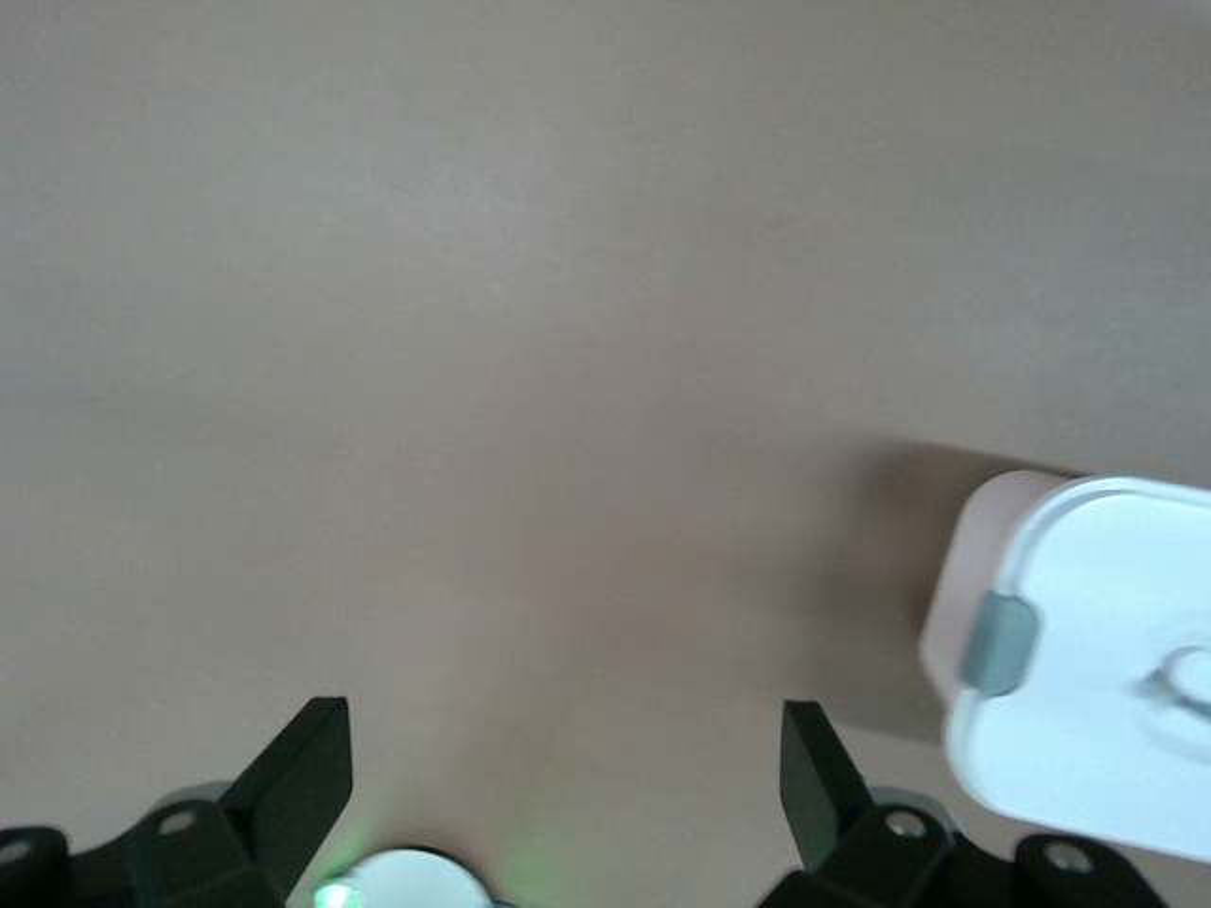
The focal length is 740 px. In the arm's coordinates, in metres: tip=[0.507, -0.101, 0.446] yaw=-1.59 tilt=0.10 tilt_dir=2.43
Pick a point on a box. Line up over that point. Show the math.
Box: at (1117, 663)
Where the gripper would land: (632, 448)
Offset right in the image ~ 0.310 m
Offset up in the image ~ -0.119 m
Image right, in the arm's axes = (cos(yaw), sin(yaw)) = (cos(-1.59), sin(-1.59)) = (-0.019, -1.000)
Image up, in the arm's axes = (-sin(yaw), cos(yaw)) = (1.000, -0.019)
Move = offset right * image right + offset up * image up = 0.310 * (-0.019, -1.000) + (-0.119) * (1.000, -0.019) = (-0.125, -0.308) m
Goal = tip + move = (0.507, -0.101) + (-0.125, -0.308) = (0.382, -0.409) m
Length of the move = sqrt((-0.125)**2 + (-0.308)**2) = 0.332 m
Already lined up (within 0.02 m)? 0.332 >= 0.02, so no
